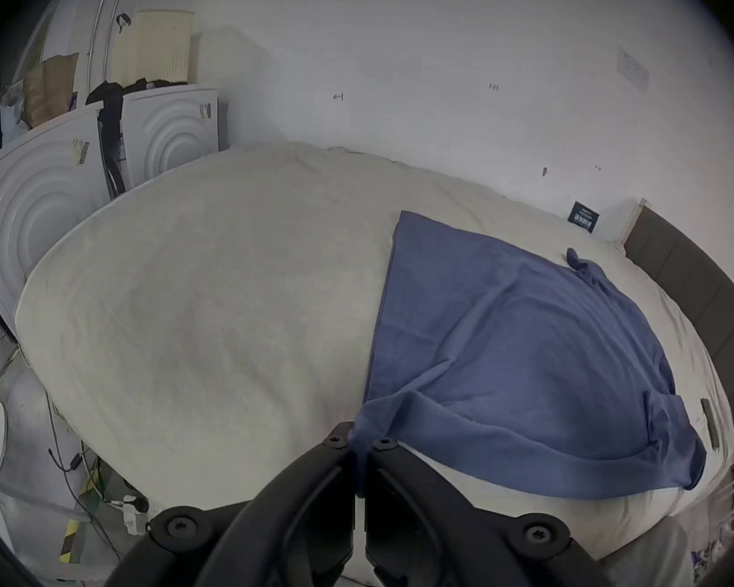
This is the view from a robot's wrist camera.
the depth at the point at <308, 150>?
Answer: Roughly 91.9 centimetres from the viewpoint.
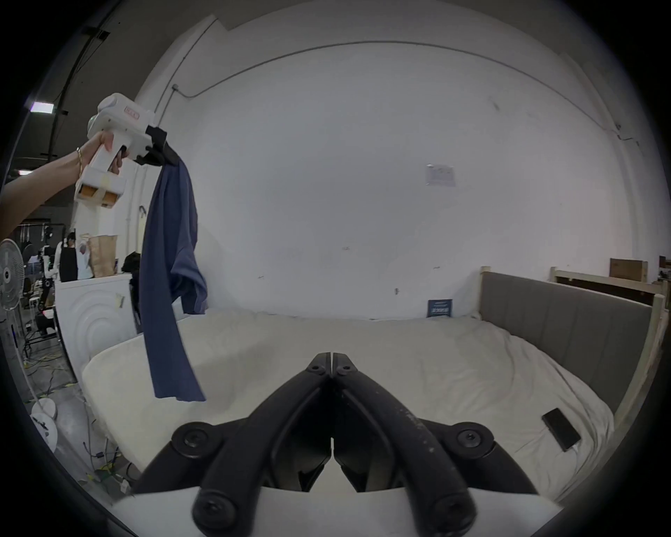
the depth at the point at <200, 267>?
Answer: Roughly 154.5 centimetres from the viewpoint.
